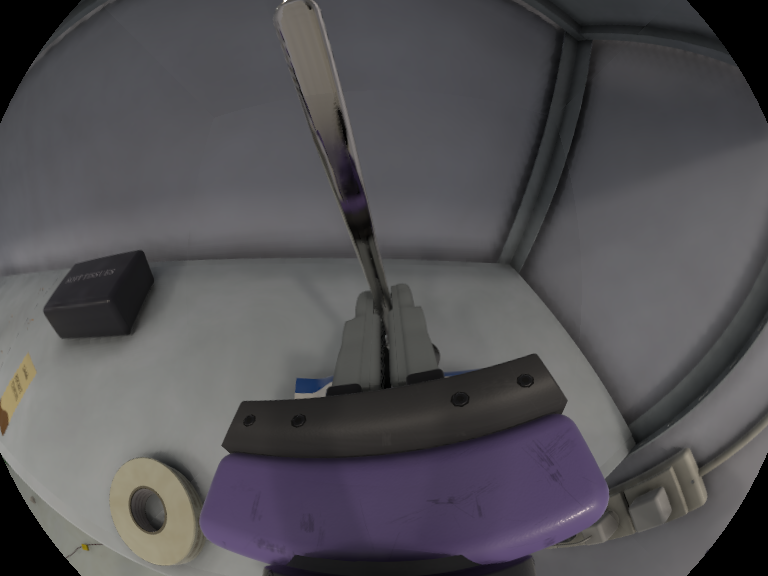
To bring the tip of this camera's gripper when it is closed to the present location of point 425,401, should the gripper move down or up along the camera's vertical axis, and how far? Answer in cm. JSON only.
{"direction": "down", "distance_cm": 1.7}

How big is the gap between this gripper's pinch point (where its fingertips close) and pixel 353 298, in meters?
0.162

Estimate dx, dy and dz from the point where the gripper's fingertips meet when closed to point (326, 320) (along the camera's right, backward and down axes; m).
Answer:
(-0.066, -0.121, 0.024)

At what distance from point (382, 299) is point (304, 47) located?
0.123 metres

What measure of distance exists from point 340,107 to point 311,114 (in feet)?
0.038

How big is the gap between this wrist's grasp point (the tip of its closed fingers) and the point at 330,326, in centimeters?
13.3

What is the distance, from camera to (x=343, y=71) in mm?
229

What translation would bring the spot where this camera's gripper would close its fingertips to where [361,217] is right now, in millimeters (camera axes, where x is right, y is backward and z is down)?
(-12, 48, -42)

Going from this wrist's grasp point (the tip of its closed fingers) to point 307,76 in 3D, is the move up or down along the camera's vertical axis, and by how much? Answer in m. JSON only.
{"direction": "up", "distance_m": 0.091}

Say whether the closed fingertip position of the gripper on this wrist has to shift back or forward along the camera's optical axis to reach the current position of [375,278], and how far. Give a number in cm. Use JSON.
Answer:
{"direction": "back", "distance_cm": 2.9}

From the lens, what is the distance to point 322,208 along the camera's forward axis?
1.142 ft

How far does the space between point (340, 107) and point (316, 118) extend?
1.0 centimetres

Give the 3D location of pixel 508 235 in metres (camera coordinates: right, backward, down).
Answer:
(0.229, -0.418, -0.097)

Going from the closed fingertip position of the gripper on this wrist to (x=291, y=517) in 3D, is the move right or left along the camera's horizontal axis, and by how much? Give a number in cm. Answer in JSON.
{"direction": "left", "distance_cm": 2.1}

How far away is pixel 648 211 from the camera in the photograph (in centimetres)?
18.6

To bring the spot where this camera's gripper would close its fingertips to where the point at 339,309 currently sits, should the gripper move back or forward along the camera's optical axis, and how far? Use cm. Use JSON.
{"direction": "forward", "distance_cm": 13.8}

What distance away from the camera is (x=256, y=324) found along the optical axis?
0.821 ft

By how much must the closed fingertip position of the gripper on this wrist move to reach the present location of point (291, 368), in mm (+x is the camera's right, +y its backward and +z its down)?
(-89, -65, 64)

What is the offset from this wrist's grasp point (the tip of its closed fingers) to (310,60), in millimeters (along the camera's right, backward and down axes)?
(-30, 89, -96)

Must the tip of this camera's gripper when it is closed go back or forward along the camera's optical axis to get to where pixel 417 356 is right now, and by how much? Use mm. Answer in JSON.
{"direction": "back", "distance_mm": 66}
